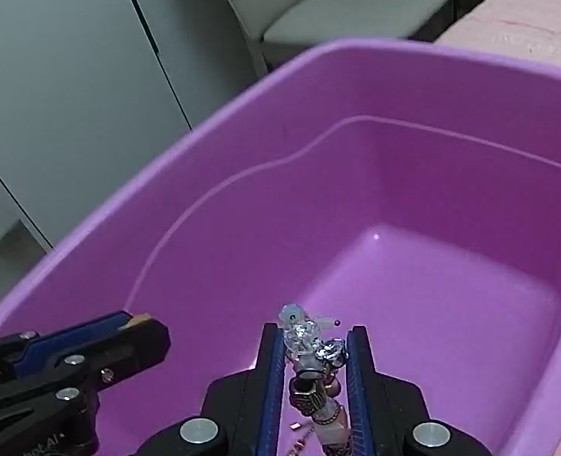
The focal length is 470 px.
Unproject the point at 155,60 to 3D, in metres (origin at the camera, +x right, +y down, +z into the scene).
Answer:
(-0.333, -0.439, 1.157)

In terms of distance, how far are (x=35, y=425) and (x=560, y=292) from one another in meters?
0.364

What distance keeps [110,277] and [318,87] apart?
208mm

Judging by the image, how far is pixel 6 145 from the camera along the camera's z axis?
3.230 ft

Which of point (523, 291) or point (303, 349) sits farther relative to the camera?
point (523, 291)

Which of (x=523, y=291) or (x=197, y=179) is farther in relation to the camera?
(x=523, y=291)

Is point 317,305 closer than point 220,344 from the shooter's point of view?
No

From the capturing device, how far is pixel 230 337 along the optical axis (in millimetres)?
361

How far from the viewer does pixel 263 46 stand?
1086mm

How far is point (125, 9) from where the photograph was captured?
104.4 centimetres

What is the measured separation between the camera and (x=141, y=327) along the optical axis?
17.9 centimetres

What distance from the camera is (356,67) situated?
352mm

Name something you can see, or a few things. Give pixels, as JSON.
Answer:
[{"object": "beaded bracelet", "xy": [310, 348]}]

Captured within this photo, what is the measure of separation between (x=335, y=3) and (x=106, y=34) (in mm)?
569

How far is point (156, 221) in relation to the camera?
29.0 cm

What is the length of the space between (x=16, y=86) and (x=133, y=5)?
13.84 inches

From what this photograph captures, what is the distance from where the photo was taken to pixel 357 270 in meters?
0.422

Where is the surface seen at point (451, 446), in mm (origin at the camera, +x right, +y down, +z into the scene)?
(29, 37, 70)
